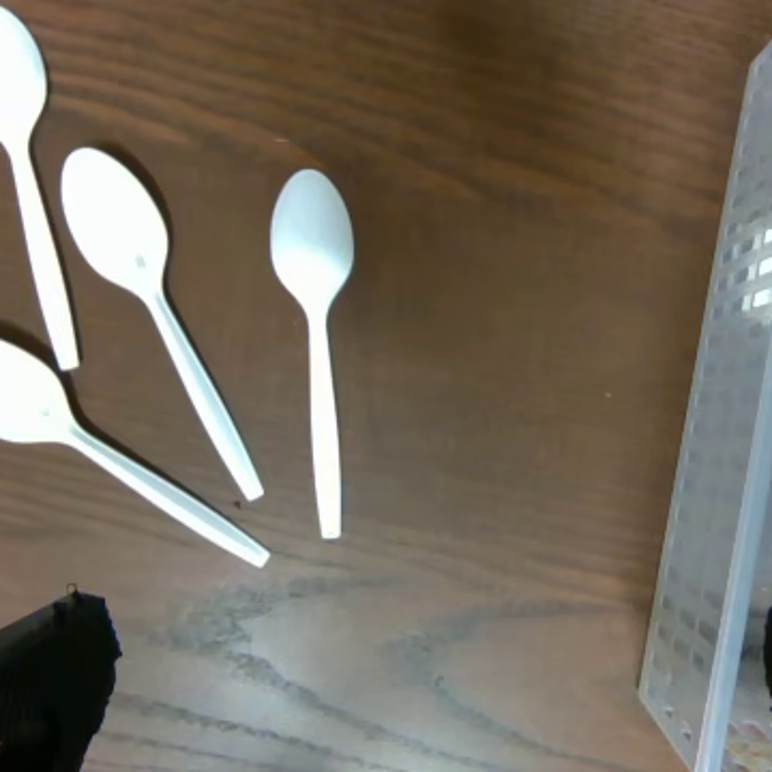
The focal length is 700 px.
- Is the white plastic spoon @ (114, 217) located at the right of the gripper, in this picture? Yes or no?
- no
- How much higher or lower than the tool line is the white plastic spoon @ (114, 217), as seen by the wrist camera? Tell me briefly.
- Approximately 5 millimeters up.
